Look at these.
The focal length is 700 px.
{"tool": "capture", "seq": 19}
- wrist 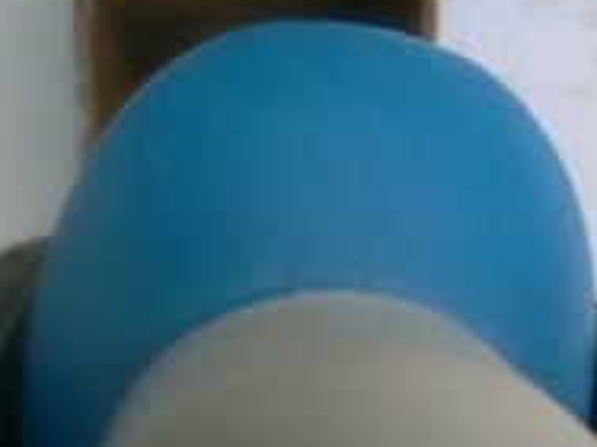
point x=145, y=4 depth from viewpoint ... 8.6 inches.
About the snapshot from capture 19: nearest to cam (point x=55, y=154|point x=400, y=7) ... Point x=400, y=7.
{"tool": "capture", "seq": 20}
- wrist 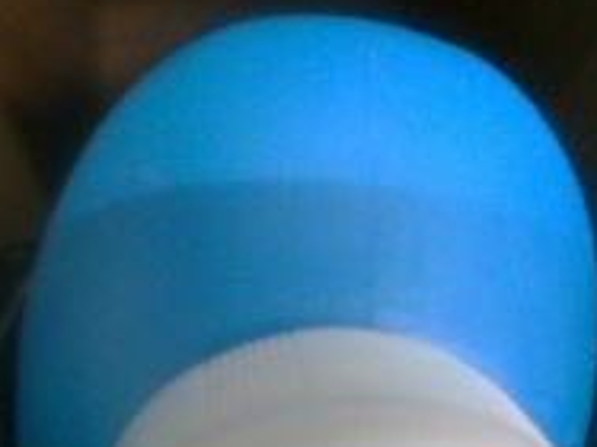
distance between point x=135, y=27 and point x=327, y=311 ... 6.7 inches.
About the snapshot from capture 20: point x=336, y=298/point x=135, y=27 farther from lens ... Point x=135, y=27.
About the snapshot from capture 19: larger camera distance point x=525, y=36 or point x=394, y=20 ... Point x=525, y=36.
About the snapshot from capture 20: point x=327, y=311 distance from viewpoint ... 2.7 inches.
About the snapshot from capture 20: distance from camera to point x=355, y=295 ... 2.7 inches.
